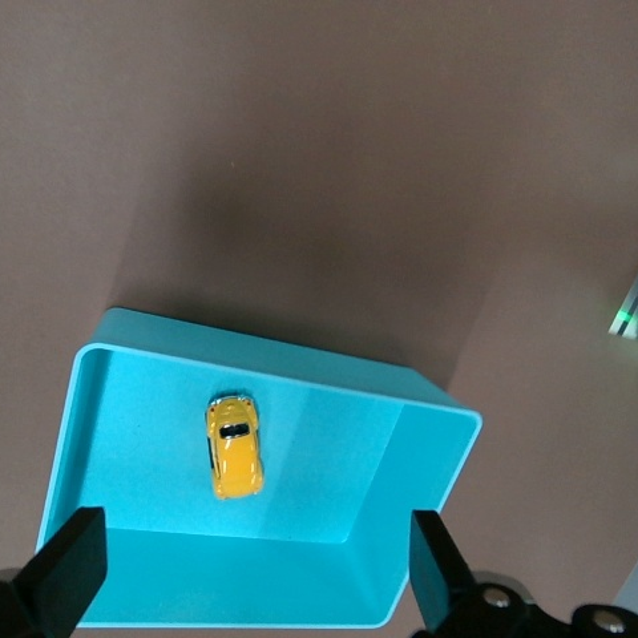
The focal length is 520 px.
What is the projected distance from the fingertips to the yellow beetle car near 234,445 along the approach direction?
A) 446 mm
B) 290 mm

B

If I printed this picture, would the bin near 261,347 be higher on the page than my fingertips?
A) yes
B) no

A

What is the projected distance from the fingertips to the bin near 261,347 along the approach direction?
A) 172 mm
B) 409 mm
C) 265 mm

C

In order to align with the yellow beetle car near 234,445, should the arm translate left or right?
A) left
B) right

A

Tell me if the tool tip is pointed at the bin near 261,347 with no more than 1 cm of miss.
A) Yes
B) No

B

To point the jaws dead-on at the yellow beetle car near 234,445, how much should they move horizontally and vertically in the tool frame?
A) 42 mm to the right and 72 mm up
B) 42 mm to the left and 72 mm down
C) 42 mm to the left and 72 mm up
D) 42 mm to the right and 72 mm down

B

